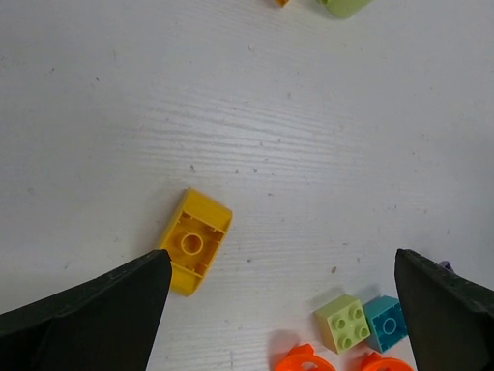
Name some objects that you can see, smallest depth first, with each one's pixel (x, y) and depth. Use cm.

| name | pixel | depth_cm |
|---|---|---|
| yellow toy block | [193, 236] | 23.1 |
| light green toy block | [342, 324] | 27.8 |
| teal toy block | [385, 318] | 29.3 |

